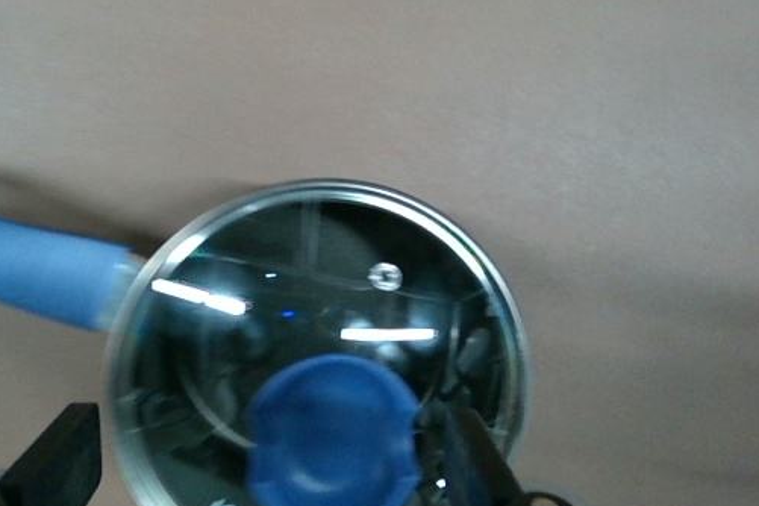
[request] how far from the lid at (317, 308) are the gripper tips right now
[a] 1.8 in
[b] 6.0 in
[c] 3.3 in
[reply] c
